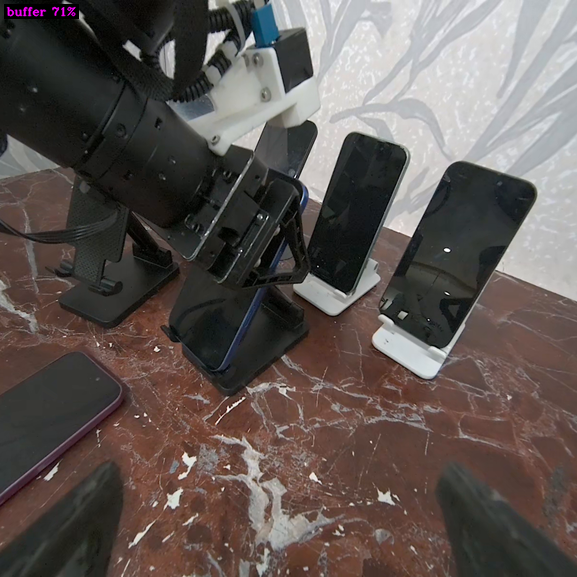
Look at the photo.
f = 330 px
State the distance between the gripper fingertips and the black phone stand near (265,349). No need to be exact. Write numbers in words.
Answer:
twenty-one centimetres
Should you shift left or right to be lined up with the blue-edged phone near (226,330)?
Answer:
left
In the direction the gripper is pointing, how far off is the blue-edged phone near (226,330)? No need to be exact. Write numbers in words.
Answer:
fourteen centimetres
